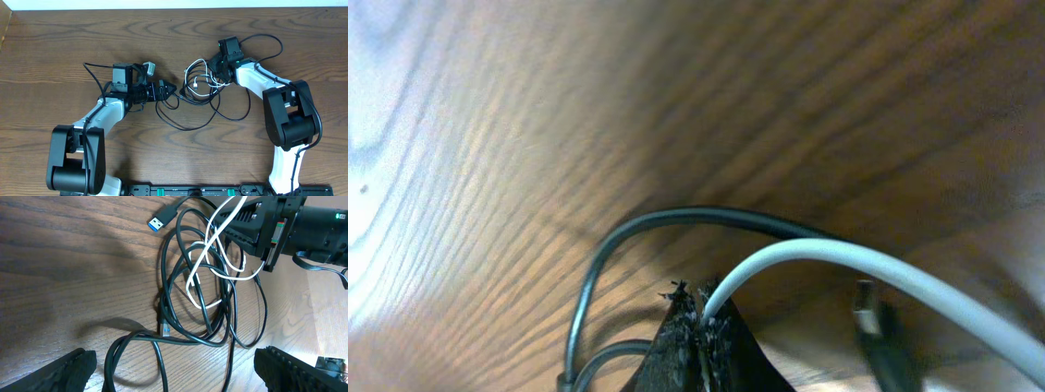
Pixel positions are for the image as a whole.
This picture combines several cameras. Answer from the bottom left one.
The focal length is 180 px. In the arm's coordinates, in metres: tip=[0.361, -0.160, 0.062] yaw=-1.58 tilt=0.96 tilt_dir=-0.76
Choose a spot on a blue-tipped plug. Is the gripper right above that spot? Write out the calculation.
Blue-tipped plug: at (160, 221)
Spot straight below the gripper: (117, 346)
Error right in the picture ≈ 0.038 m
Error up in the picture ≈ 0.127 m
Picture right, in the arm's axes = (cos(yaw), sin(yaw)) = (cos(-1.58), sin(-1.58)) = (-0.009, -1.000)
Picture up, in the arm's axes = (-sin(yaw), cos(yaw)) = (1.000, -0.009)
Move = error right × picture right + error up × picture up = 0.038 × (-0.009, -1.000) + 0.127 × (1.000, -0.009) = (0.127, -0.039) m
Target = tip + move = (0.361, -0.160) + (0.127, -0.039) = (0.488, -0.199) m
Length of the move = √(0.127² + (-0.039)²) = 0.133 m
Lined up (within 0.02 m)? 0.133 ≥ 0.02, so no
